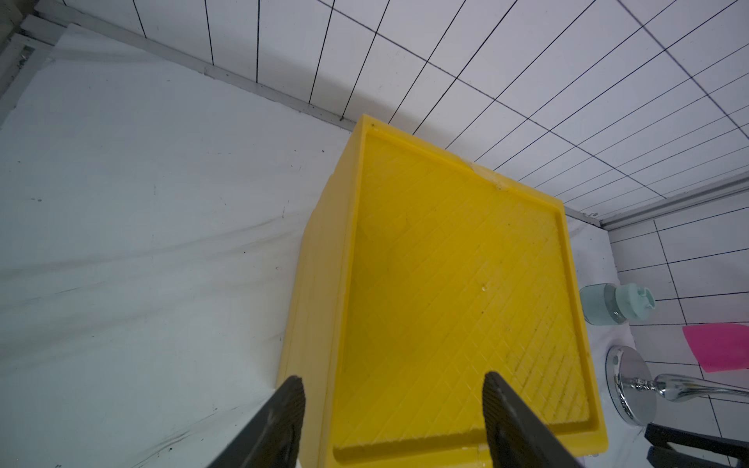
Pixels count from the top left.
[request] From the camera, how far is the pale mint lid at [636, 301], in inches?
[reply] approximately 19.9 in
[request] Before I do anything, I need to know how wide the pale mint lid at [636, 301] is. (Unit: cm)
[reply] approximately 7.2 cm
